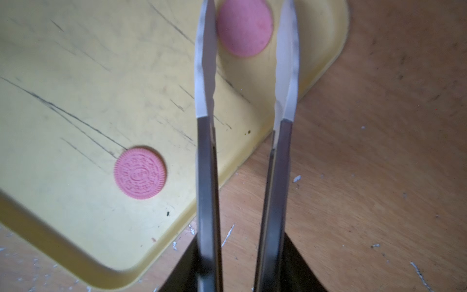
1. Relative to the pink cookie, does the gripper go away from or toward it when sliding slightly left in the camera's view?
toward
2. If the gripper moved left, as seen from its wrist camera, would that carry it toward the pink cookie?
yes
